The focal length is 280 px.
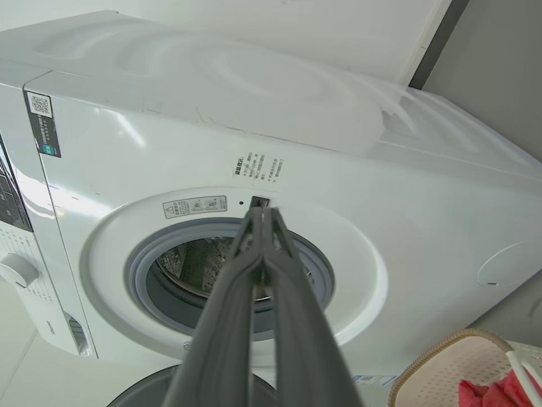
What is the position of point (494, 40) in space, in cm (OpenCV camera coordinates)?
(49.6, -36.2, 61.6)

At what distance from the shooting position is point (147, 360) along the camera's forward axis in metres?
0.595

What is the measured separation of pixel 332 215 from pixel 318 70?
42.7 cm

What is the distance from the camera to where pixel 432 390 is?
52.5 centimetres

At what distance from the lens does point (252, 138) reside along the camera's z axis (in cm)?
27.5

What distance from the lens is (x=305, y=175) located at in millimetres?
304

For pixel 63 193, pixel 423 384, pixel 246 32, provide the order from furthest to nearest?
pixel 246 32, pixel 423 384, pixel 63 193

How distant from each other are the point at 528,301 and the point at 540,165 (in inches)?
8.97

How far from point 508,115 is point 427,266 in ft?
1.297

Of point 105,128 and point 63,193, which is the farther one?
point 63,193

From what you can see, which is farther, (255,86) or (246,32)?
(246,32)

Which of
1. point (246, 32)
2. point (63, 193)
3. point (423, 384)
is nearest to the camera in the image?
point (63, 193)

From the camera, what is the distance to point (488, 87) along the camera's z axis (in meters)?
0.620

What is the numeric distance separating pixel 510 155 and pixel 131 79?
0.574 m

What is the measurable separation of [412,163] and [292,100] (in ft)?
0.576

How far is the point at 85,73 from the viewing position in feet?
0.922

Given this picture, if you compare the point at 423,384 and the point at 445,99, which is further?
the point at 445,99

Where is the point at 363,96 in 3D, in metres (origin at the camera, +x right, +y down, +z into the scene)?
(0.173, -0.201, 0.531)

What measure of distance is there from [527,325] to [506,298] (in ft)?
0.169

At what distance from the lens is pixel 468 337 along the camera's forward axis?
16.08 inches

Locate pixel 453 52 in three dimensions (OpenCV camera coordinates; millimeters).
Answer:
(480, -399, 737)

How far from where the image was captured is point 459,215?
353 mm

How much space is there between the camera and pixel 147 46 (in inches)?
16.57
